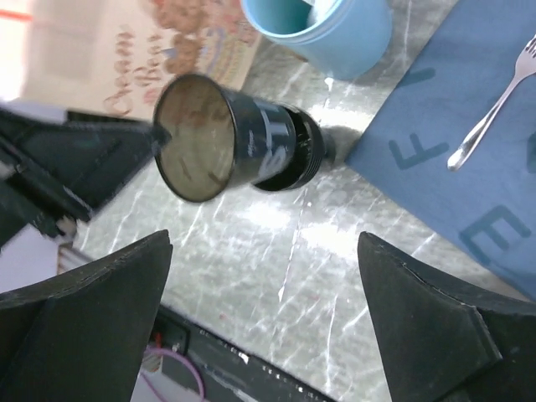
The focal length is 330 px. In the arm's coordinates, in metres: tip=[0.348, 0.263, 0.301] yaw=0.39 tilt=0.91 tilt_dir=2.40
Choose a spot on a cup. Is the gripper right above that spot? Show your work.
Cup: at (347, 41)
Spot straight below the gripper: (387, 198)
Error right in the picture: about -0.019 m
Error up in the picture: about 0.152 m
Picture right, in the arm's axes = (cos(yaw), sin(yaw)) = (cos(0.39), sin(0.39)) = (0.925, 0.380)
Picture up, in the arm's axes = (-sin(yaw), cos(yaw)) = (-0.380, 0.925)
Move = error right * picture right + error up * picture up = -0.019 * (0.925, 0.380) + 0.152 * (-0.380, 0.925) = (-0.075, 0.133) m
Goal = tip + move = (0.348, 0.263) + (-0.075, 0.133) = (0.273, 0.396) m
Distance to move = sqrt((-0.075)^2 + 0.133^2) = 0.153 m
Lined up (within 0.02 m)? 0.153 >= 0.02, so no
